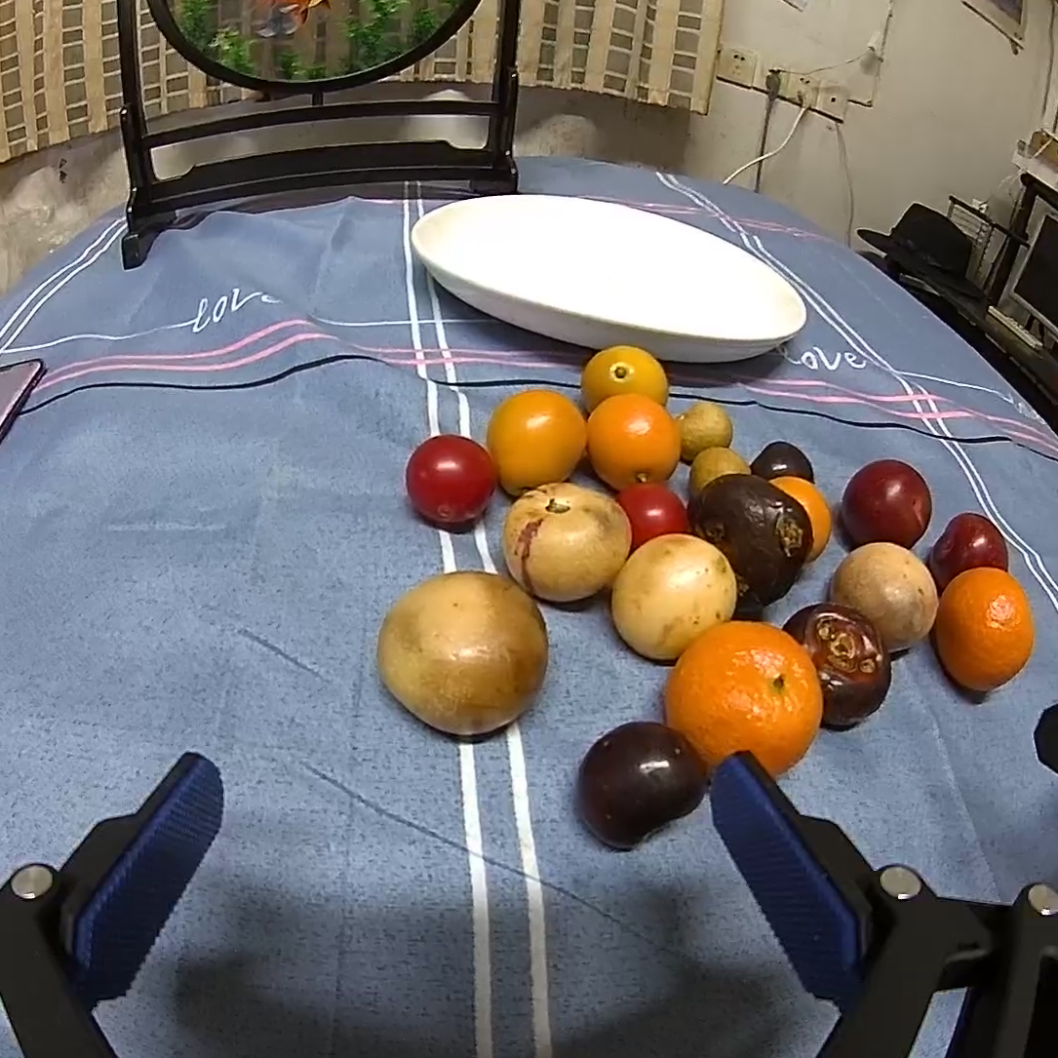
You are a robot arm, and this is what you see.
1. What's the red tomato at pixel <451, 474>'s width? Reply in plain English.
The width across the red tomato at pixel <451, 474> works out to 0.031 meters.
2. Depth-wise, which is further back, the cloth at pixel <408, 1006> or the larger dark wrinkled fruit at pixel <749, 518>? Reply in plain English.
In terms of distance to the camera, between the cloth at pixel <408, 1006> and the larger dark wrinkled fruit at pixel <749, 518> the larger belongs to the larger dark wrinkled fruit.
